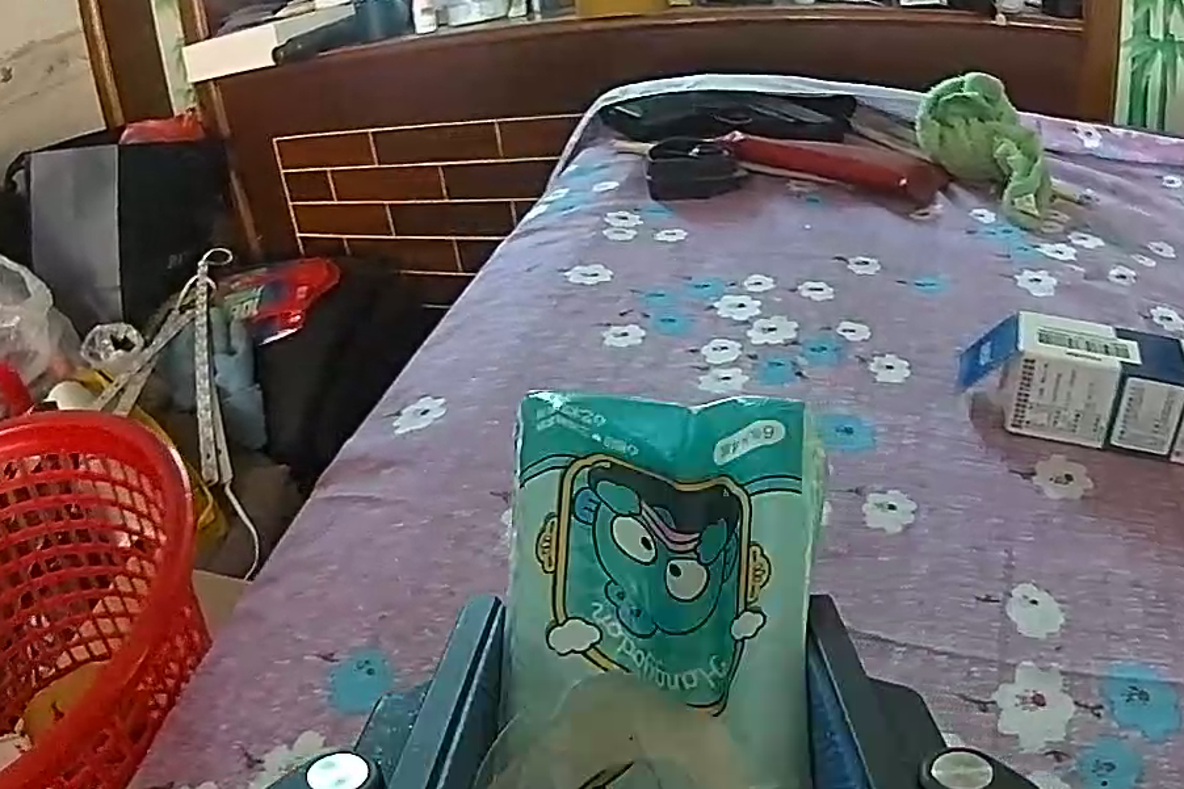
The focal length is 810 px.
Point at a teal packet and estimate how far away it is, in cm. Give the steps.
Position in the image: (658, 528)
Edges: (509, 643), (804, 652)
Span in pixels = √((804 − 509)² + (652 − 643)²) = 295 px
Actual span ≈ 4.1 cm
Depth = focal length × actual span / span in pixels = 810 × 4.1 / 295 = 11.3 cm
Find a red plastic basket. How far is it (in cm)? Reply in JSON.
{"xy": [32, 552], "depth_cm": 28.3}
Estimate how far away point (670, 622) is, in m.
0.11
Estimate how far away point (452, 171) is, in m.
0.98
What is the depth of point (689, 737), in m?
0.10
